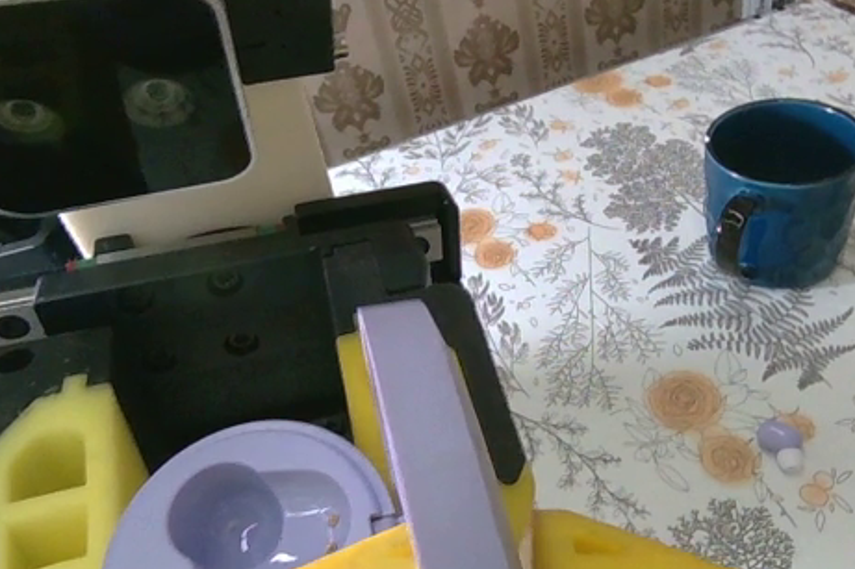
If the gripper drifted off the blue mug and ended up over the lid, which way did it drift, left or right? Left
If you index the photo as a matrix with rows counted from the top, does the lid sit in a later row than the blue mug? Yes
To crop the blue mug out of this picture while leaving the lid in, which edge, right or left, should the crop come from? Right
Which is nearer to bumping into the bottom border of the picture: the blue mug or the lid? The lid
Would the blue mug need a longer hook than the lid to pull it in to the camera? Yes
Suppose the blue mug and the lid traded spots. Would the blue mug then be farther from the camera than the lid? No
